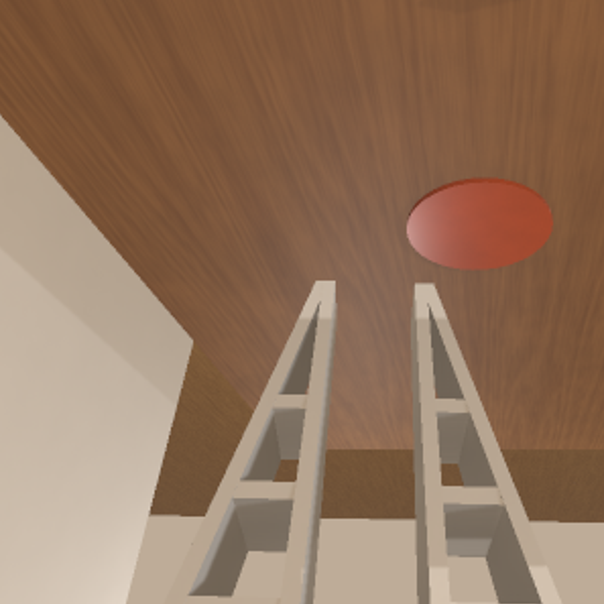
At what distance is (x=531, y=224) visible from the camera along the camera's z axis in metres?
0.38

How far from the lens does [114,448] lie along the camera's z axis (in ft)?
2.71

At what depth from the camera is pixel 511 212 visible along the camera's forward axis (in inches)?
14.74

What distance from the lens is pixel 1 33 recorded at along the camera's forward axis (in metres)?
0.31

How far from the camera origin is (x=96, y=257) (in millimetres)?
779

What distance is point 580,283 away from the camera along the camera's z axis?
443mm

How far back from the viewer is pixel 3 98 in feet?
1.16

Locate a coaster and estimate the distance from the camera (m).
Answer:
(478, 224), 0.390 m

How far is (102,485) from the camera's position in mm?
802
